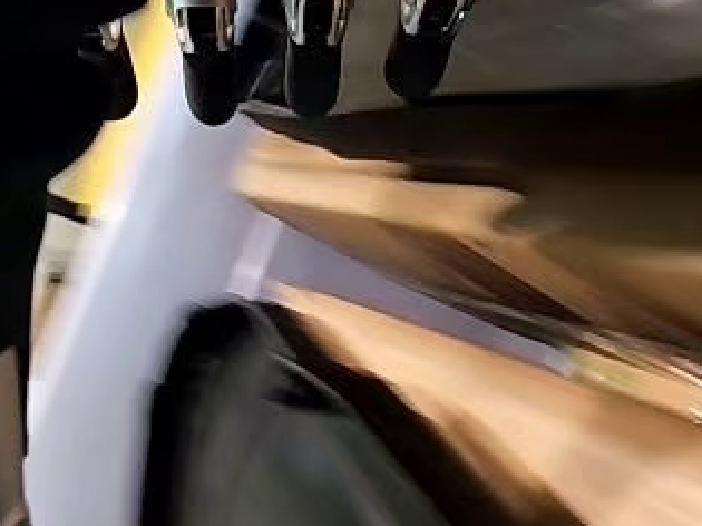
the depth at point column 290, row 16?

approx. 151 mm

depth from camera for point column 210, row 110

approx. 166 mm

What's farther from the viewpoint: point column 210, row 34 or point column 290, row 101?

point column 290, row 101

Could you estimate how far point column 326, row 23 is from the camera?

approx. 148 mm

